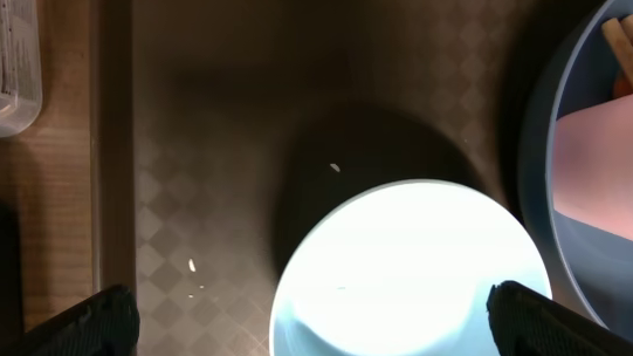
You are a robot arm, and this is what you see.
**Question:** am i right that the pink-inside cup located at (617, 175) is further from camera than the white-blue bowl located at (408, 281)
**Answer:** Nope.

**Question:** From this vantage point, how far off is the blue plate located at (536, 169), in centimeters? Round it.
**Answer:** 17 cm.

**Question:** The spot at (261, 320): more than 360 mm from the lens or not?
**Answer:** Nope.

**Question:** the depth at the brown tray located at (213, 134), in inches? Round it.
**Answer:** 7 in.

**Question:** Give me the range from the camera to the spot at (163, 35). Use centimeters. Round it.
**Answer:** 18 cm.

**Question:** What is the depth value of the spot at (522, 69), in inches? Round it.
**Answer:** 8 in.

